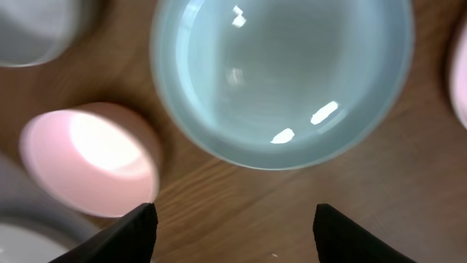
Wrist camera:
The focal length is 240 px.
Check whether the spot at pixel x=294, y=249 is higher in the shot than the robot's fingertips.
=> No
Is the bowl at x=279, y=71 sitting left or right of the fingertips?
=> Right
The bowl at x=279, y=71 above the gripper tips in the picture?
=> Yes
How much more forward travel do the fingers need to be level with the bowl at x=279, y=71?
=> 0.128 m
